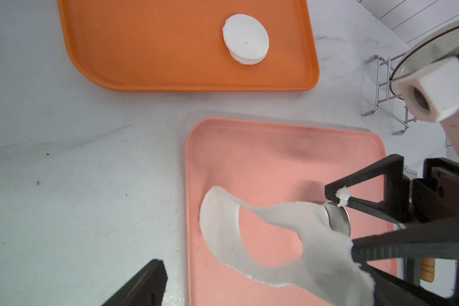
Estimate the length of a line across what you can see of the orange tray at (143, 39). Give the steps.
Real size ≈ 31.3 cm
Edge pixels: (64, 40), (313, 40)
Apparent size = 313 − 64 = 249 px
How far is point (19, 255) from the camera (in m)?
0.143
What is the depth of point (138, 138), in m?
0.187
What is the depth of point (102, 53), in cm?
17.8
